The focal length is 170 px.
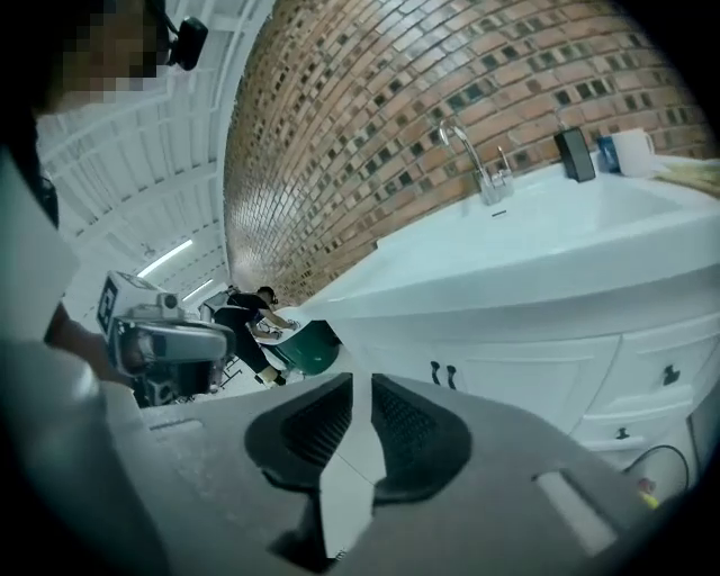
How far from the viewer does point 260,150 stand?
34.84 inches

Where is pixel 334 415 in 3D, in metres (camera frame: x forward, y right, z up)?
(0.085, -0.015, -0.074)

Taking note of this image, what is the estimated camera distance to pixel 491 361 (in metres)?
0.226

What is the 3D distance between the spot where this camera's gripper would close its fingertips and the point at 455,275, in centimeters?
13.7

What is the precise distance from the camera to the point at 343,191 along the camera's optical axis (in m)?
0.742

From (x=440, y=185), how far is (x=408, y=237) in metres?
0.221

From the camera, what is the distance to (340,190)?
74.8 cm

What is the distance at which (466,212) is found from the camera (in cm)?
45.8

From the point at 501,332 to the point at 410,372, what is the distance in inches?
10.84

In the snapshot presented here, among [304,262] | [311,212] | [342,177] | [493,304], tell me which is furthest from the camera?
[304,262]

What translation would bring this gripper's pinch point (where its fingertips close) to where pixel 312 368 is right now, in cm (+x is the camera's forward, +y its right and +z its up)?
(143.2, -46.8, -72.4)

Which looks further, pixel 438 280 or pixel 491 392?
pixel 491 392

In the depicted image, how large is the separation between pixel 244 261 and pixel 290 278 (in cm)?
160.9

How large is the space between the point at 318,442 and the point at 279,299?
2677 millimetres

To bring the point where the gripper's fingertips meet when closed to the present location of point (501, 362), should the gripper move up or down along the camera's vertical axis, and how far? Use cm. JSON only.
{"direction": "down", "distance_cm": 6.6}

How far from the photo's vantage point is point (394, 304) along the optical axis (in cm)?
23.5

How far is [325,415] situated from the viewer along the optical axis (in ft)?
0.253

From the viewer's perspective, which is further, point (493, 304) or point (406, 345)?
point (406, 345)

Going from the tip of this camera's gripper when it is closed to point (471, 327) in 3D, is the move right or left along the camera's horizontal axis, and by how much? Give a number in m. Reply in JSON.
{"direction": "right", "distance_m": 0.169}

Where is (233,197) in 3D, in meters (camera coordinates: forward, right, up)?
(1.535, -1.453, 1.046)

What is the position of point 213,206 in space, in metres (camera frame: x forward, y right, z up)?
(2.196, -2.526, 1.414)

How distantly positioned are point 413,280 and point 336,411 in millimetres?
165

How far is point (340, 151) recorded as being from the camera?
2.042 feet

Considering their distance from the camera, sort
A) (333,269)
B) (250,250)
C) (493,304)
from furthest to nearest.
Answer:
(250,250)
(333,269)
(493,304)

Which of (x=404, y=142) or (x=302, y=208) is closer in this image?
(x=404, y=142)

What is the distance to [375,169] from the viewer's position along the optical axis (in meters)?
0.595

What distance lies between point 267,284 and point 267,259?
69.9 centimetres
